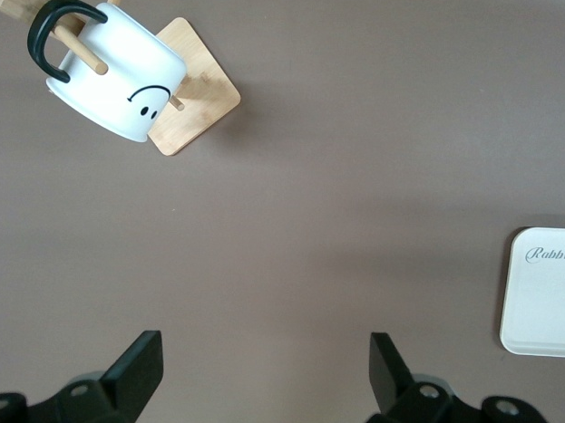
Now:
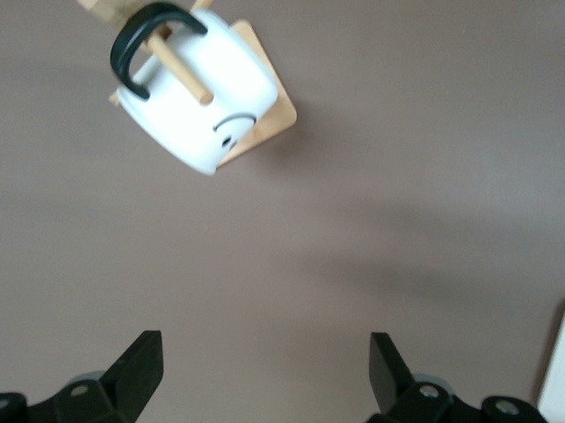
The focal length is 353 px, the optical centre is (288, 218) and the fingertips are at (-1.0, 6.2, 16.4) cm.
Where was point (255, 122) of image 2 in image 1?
[171, 94]
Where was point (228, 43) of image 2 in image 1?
[128, 26]
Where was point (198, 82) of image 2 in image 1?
[94, 57]
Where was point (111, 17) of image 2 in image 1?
[21, 14]
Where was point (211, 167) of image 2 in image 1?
[139, 136]
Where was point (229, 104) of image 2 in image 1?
[138, 78]
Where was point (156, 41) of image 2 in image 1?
[60, 28]
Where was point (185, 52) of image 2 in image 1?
[93, 38]
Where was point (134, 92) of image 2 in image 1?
[56, 78]
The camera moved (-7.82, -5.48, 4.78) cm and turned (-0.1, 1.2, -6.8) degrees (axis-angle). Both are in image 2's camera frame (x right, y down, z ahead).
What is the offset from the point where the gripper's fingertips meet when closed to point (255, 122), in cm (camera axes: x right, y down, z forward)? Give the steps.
Same point in image 1: (171, 94)
Lens distortion: small
Without the rotation = (171, 94) rotated by (0.1, -1.2, 6.8) degrees = (178, 79)
Disparity in x = 178 − 255 = -77 px
Pixels from centre = 178 − 288 = -110 px
Depth = (focal length × move right − pixels from centre × move ahead) / disparity = (353 × (-7.82) − (-110) × 4.78) / (-77) = (-2760.46 − (-525.8)) / (-77) = -2234.66 / (-77) = 29.0 cm
Right of the camera = (x − centre x) × depth / focal length = (255 − 288) × 29.0 / 353 = -2.7 cm
Down from the camera = (y − centre y) × depth / focal length = (122 − 218) × 29.0 / 353 = -7.9 cm
Offset = (right, down, depth) − fingertips = (-2.7, -7.9, 29.0) − (-1.0, 6.2, 16.4) = (-1.7, -14.1, 12.6) cm
Between the fingers? no
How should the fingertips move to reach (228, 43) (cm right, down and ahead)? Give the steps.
Same point in image 1: (128, 26)
Lens distortion: small
Without the rotation = (128, 26) rotated by (0.1, -1.2, 6.8) degrees = (143, 5)
Disparity in x = 143 − 228 = -85 px
Pixels from centre = 143 − 288 = -145 px
Depth = (focal length × move right − pixels from centre × move ahead) / disparity = (353 × (-7.82) − (-145) × 4.78) / (-85) = (-2760.46 − (-693.1)) / (-85) = -2067.36 / (-85) = 24.3 cm
Right of the camera ≈ -4.2 cm
Down from the camera ≈ -12.2 cm
Offset = (right, down, depth) − fingertips = (-4.2, -12.2, 24.3) − (-1.0, 6.2, 16.4) = (-3.2, -18.4, 7.9) cm
Between the fingers? no
